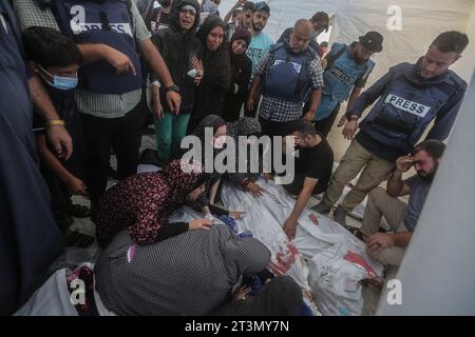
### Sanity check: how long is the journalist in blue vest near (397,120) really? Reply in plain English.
Looks like 5.3 ft.

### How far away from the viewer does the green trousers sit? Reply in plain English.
10.3 ft from the camera.

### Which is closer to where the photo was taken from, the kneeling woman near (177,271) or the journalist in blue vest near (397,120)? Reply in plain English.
The kneeling woman is nearer.

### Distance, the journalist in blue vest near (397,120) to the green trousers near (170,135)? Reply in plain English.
Estimated: 5.8 ft.

